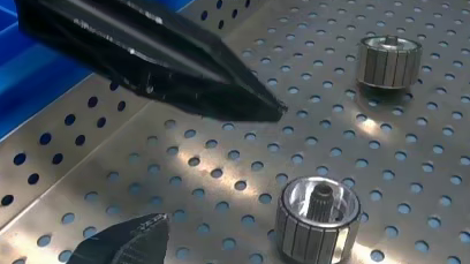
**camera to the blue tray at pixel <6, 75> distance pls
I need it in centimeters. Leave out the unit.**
21.2

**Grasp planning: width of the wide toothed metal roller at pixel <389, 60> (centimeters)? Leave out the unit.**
3.7

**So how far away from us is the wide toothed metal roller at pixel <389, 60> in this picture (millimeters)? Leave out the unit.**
276

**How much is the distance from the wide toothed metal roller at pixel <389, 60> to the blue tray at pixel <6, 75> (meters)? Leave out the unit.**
0.206

